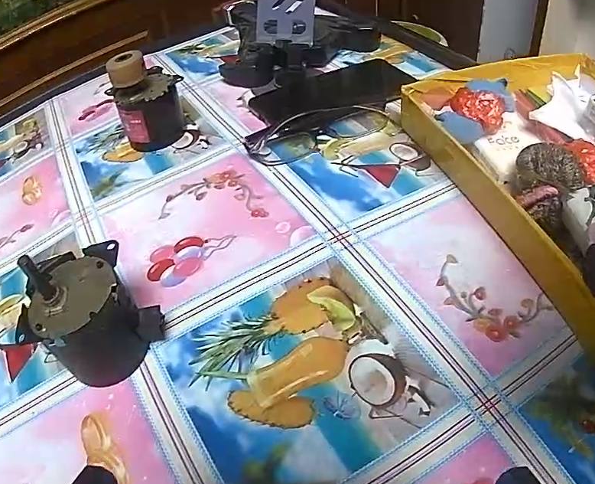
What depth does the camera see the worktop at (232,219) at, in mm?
344 mm, roughly.
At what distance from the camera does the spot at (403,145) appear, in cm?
Approximately 39.5 cm.
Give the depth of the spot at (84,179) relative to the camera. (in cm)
40.8 cm, roughly.
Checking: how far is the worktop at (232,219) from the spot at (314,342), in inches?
Around 4.8 in.
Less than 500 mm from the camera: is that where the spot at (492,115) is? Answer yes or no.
Yes.
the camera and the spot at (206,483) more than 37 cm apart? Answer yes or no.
No.
